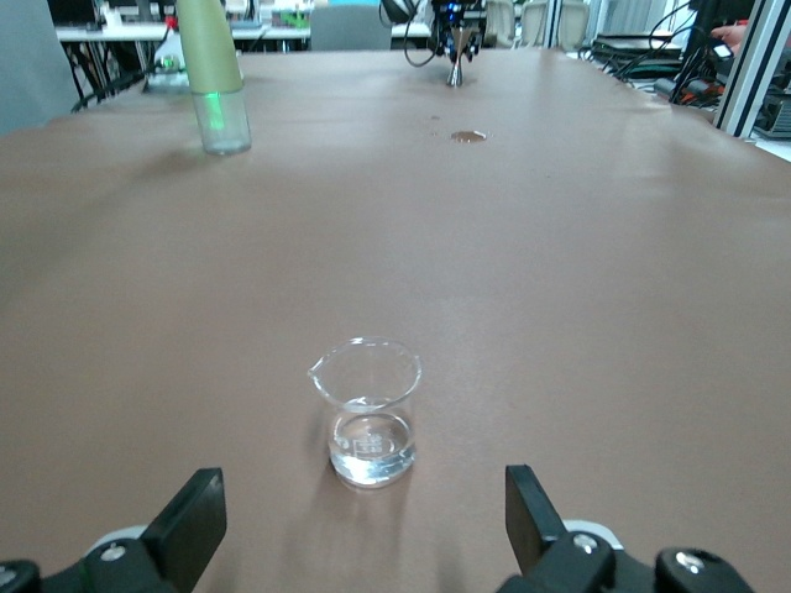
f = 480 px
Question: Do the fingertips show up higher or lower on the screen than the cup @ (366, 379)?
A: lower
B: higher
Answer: A: lower

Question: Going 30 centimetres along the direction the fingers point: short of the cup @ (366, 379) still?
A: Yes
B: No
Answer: B: No

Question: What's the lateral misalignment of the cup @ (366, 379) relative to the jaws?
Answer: Left: 0.8 centimetres.

